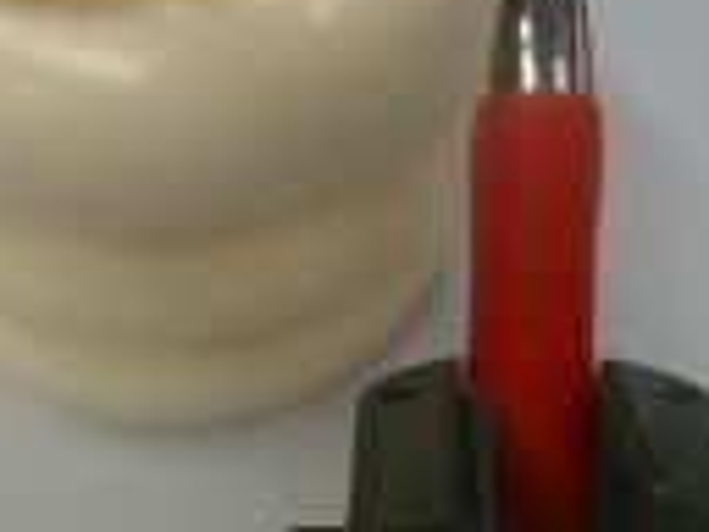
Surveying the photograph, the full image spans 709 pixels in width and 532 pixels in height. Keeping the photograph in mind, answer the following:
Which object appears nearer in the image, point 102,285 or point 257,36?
point 257,36

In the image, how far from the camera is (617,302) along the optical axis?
0.232 m

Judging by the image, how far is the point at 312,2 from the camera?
14.1cm

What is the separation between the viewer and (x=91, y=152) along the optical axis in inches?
5.64

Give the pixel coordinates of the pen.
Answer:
[528, 263]

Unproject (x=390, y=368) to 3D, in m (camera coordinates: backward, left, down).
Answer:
(-0.224, -0.007, 0.019)

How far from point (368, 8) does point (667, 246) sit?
0.116 metres

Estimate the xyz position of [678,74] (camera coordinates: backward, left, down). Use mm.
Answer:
(-259, -69, -40)

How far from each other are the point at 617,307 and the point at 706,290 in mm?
19

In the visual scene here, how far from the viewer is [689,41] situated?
10.38 inches

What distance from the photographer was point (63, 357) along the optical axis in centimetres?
19.0

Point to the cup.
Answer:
(96,47)

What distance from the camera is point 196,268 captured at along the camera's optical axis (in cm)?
16.4

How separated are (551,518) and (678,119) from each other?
0.177 meters

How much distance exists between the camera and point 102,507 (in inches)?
8.20

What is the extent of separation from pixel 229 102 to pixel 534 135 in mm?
61

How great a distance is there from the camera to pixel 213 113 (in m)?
0.142
